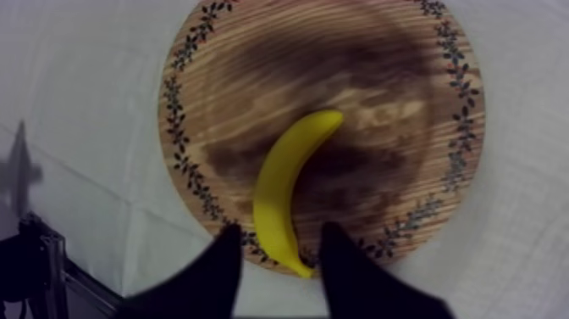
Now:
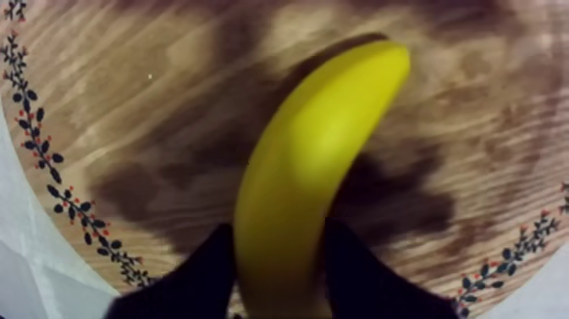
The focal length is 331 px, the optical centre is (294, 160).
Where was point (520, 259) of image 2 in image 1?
[419, 221]
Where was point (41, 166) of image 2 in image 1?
[174, 143]
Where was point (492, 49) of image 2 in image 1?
[391, 108]
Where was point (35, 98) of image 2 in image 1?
[181, 109]
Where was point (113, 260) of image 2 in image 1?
[200, 198]
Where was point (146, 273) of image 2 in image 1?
[217, 206]
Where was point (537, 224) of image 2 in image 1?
[427, 199]
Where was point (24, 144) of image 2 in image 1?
[167, 130]
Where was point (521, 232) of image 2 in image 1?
[417, 203]
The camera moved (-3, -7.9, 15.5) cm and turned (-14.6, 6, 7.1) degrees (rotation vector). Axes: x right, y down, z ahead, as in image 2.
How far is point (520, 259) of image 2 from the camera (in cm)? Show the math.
In image 1: (419, 221)
Lens distortion: too large to triangulate
Depth by eye ~ 13.0 cm
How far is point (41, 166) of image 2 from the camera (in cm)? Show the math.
In image 1: (174, 143)
Lens distortion: too large to triangulate
Depth by eye ~ 12.8 cm
